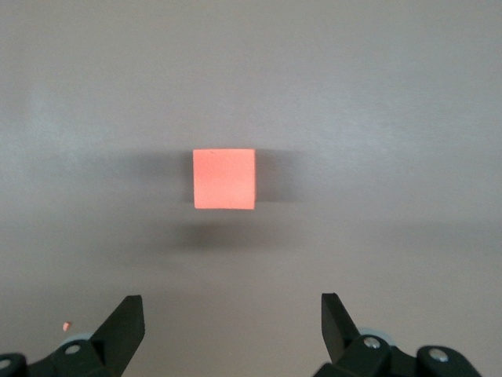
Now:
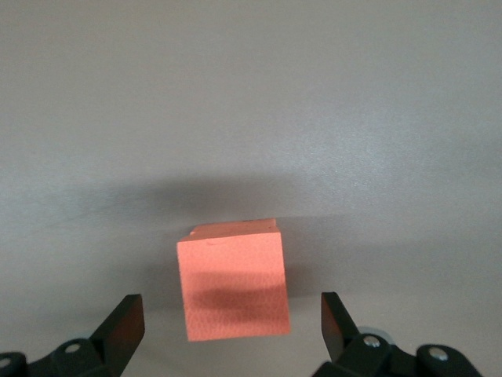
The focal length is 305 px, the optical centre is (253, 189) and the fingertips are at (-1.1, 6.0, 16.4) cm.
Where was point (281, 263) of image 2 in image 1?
[253, 170]
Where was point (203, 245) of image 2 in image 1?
[208, 152]
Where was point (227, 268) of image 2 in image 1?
[220, 168]
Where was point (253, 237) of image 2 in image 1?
[238, 151]
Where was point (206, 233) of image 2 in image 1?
[210, 148]
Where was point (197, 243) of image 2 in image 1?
[204, 151]
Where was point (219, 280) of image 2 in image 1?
[215, 174]
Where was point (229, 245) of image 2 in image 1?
[222, 154]
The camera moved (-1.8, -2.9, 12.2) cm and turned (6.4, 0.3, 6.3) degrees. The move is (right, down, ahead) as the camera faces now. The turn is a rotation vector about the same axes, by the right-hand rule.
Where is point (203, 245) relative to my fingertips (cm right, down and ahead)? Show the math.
Match in image 1: (208, 152)
Lens distortion: small
Without the rotation = (208, 152) rotated by (-6.4, -0.3, -6.3) degrees = (205, 191)
Disparity in y = 191 - 245 = -54 px
Pixels from centre = 191 - 189 = 2 px
Depth = (focal length * move down - pixels from centre * move ahead) / disparity = (305 * (-2.9) - 2 * 12.2) / (-54) = (-884.5 - 24.4) / (-54) = -908.9 / (-54) = 16.8 cm
Right of the camera = (x - centre x) * depth / focal length = (203 - 253) * 16.8 / 305 = -2.8 cm
Down from the camera = (y - centre y) * depth / focal length = (245 - 189) * 16.8 / 305 = 3.1 cm
From the fingertips = (right, down, depth) - fingertips = (-2.8, 3.1, 16.8) - (-1.1, 6.0, 16.4) = (-1.7, -2.9, 0.4) cm
Between the fingers? no
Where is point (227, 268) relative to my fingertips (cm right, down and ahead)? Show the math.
Match in image 1: (220, 168)
Lens distortion: small
Without the rotation = (220, 168) rotated by (-6.4, -0.3, -6.3) degrees = (218, 206)
Disparity in y = 206 - 268 = -62 px
Pixels from centre = 206 - 189 = 17 px
Depth = (focal length * move down - pixels from centre * move ahead) / disparity = (305 * (-2.9) - 17 * 12.2) / (-62) = (-884.5 - 207.4) / (-62) = -1091.9 / (-62) = 17.6 cm
Right of the camera = (x - centre x) * depth / focal length = (227 - 253) * 17.6 / 305 = -1.5 cm
Down from the camera = (y - centre y) * depth / focal length = (268 - 189) * 17.6 / 305 = 4.6 cm
From the fingertips = (right, down, depth) - fingertips = (-1.5, 4.6, 17.6) - (-1.1, 6.0, 16.4) = (-0.4, -1.4, 1.2) cm
Between the fingers? maybe
